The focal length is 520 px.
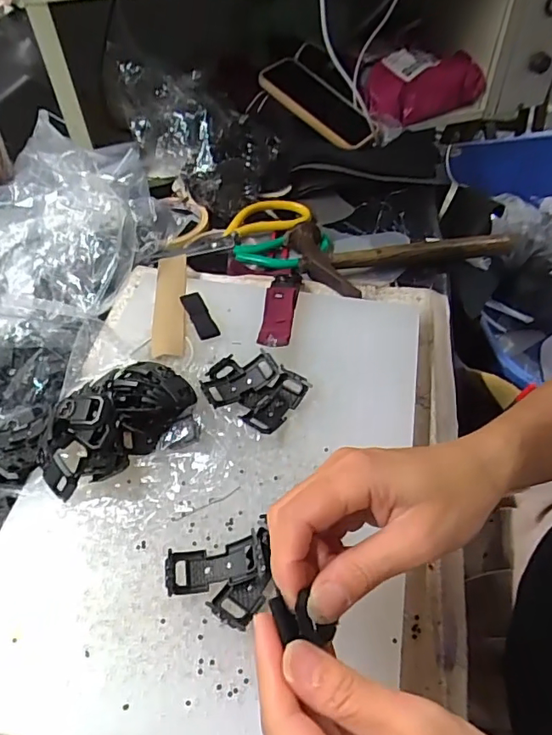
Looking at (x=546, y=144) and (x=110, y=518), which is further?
(x=546, y=144)

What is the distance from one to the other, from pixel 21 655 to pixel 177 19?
643 millimetres

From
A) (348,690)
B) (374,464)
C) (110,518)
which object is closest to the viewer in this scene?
(348,690)

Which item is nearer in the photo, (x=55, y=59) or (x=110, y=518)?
(x=110, y=518)

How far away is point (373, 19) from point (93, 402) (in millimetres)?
717

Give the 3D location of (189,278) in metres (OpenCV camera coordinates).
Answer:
(-0.081, -0.083, 0.492)

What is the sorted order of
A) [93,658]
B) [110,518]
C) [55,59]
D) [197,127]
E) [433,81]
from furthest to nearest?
[433,81], [197,127], [55,59], [110,518], [93,658]

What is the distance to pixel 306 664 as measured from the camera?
0.206 meters

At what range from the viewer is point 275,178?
62.7 cm

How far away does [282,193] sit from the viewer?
639 millimetres

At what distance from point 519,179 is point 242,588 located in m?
0.882

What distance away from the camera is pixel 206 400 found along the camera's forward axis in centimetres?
39.1

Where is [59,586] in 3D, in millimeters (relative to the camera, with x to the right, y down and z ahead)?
(-131, 132, 317)

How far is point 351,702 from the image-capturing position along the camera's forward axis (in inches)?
7.68

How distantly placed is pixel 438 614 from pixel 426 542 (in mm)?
122

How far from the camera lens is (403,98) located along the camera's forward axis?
2.335ft

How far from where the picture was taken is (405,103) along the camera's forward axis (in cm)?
71.5

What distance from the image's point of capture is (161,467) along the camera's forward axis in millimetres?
365

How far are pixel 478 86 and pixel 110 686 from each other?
81.6 cm

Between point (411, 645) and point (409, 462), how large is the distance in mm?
136

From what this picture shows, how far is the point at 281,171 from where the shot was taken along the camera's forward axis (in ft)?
2.049

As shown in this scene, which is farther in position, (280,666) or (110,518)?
(110,518)

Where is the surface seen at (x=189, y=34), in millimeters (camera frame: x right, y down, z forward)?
(-107, -413, 650)
